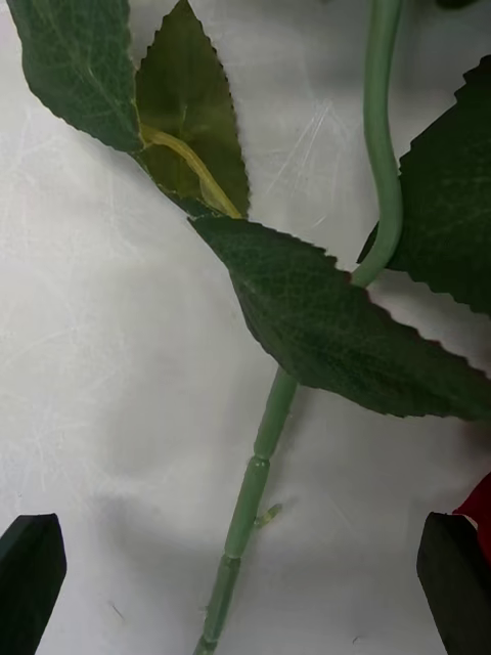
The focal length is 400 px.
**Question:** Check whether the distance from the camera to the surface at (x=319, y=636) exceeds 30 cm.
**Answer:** no

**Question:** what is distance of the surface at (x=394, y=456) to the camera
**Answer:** 11.3 cm

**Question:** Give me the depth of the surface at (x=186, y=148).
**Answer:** 8.2 cm

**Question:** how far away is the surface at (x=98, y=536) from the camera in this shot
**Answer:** 12.8 cm

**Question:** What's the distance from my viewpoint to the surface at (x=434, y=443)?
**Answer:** 11.1 cm

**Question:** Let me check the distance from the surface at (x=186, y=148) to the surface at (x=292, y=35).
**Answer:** 4.0 cm

